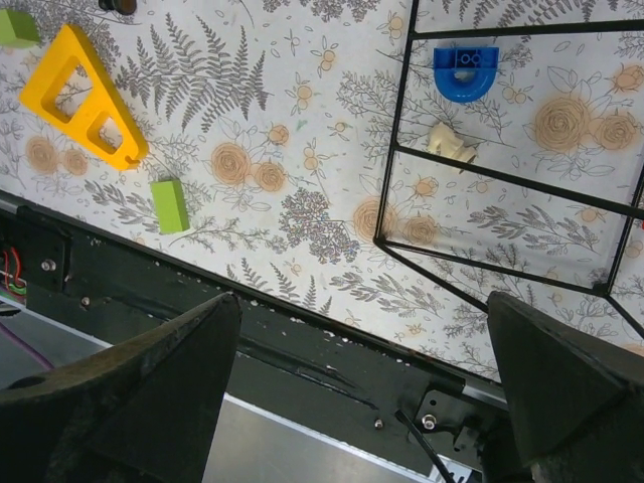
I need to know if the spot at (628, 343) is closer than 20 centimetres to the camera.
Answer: no
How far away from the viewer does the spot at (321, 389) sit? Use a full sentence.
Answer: From where the picture was taken, the spot at (321, 389) is about 45.1 centimetres away.
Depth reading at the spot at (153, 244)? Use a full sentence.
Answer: Measured from the camera, the spot at (153, 244) is 47.0 centimetres away.
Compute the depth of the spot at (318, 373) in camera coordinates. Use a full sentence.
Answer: From where the picture was taken, the spot at (318, 373) is about 44.9 centimetres away.
